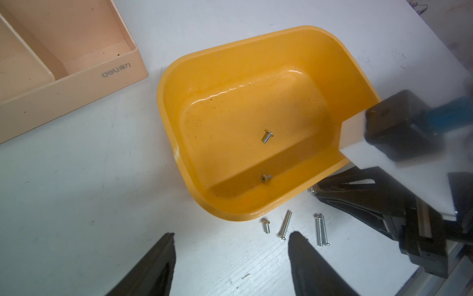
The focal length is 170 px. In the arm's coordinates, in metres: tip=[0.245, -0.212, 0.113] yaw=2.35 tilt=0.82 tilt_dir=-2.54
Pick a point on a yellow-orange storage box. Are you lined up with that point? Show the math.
Yellow-orange storage box: at (164, 102)
Going straight down, the gripper lands at: (217, 223)
Gap right in the image ≈ -0.059 m
Gap up in the image ≈ 0.104 m
Image right, in the arm's axes = (cos(yaw), sin(yaw)) = (cos(2.35), sin(2.35)) = (-0.703, 0.711)
Image up, in the arm's axes = (-sin(yaw), cos(yaw)) = (-0.711, -0.703)
Move = gap right × image right + gap up × image up = -0.059 × (-0.703, 0.711) + 0.104 × (-0.711, -0.703) = (-0.032, -0.115) m
Target = tip + move = (0.245, -0.212) + (-0.032, -0.115) = (0.213, -0.327) m
Distance to move = √((-0.032)² + (-0.115)²) = 0.119 m
Lined up (within 0.02 m)? 0.119 ≥ 0.02, so no
